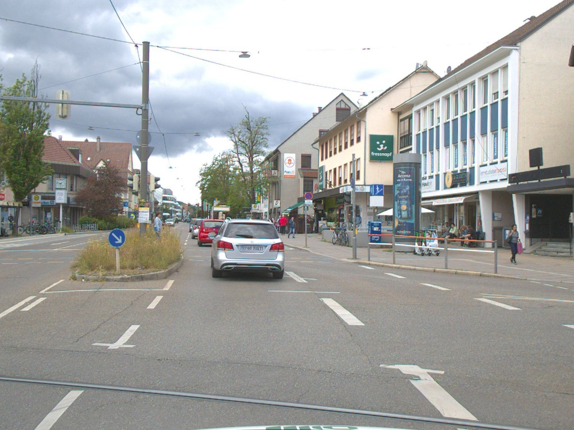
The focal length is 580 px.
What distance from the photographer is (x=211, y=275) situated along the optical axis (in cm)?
1463

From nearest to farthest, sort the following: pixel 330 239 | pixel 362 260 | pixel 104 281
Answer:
pixel 104 281 → pixel 362 260 → pixel 330 239

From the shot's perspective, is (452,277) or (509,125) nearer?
(452,277)

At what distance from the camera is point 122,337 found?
7.00 m

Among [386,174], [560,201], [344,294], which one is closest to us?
[344,294]

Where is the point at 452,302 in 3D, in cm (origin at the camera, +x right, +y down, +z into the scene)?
(302, 152, 1058)

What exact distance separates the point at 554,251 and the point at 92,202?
59141 mm

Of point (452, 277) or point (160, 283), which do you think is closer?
point (160, 283)

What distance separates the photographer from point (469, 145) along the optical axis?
114ft

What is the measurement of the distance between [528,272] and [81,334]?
14867mm

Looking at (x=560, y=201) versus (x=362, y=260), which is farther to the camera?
(x=560, y=201)

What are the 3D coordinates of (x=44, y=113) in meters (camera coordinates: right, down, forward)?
(-20.40, -8.11, 48.46)

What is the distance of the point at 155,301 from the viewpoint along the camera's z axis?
390 inches

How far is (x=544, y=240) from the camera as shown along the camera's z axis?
94.0 ft

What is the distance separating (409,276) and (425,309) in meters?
6.46

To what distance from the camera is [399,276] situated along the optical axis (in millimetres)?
15742

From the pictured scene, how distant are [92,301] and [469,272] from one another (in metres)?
12.1

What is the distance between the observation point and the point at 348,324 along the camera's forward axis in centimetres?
814

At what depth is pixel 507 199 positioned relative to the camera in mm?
33582

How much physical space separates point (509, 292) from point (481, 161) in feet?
73.5

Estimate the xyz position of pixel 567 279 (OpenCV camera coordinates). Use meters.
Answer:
(7.90, 1.74, 16.40)

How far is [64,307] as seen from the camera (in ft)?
30.5

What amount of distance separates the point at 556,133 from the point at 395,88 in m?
18.4
